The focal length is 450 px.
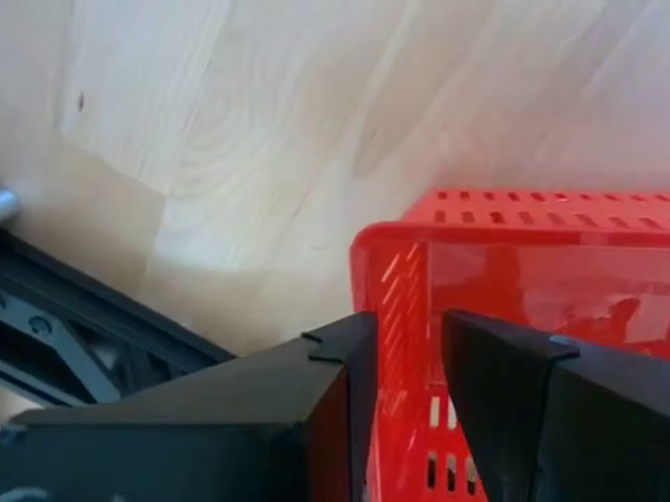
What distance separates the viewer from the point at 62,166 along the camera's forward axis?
0.602 feet

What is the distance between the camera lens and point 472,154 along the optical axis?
0.488ft

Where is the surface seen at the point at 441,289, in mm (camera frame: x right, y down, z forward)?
(39, 14, 162)

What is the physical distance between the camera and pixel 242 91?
0.503 ft

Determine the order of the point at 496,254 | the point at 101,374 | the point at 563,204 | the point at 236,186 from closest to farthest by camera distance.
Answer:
the point at 563,204, the point at 496,254, the point at 236,186, the point at 101,374

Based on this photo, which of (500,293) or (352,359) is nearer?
(352,359)

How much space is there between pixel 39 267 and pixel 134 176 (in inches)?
2.26

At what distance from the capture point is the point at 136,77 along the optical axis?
15.8 centimetres

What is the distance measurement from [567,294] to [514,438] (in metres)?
0.102

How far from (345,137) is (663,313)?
0.419 feet

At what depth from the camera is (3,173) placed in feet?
0.626

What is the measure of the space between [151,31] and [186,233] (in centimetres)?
7.6

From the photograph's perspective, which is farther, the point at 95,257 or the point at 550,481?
the point at 95,257

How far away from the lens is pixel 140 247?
198mm

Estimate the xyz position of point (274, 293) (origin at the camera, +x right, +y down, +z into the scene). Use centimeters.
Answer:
(-2.6, 1.8, 19.8)

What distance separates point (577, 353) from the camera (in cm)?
6.1

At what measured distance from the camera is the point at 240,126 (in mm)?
160

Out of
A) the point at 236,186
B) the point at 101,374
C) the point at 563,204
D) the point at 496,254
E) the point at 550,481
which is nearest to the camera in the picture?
the point at 550,481

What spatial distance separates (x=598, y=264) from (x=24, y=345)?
239 millimetres

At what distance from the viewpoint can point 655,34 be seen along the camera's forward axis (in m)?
0.120

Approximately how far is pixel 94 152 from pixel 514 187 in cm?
15.6

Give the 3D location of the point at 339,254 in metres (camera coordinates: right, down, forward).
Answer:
(0.002, 0.001, 0.181)

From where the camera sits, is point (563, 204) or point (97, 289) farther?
point (97, 289)
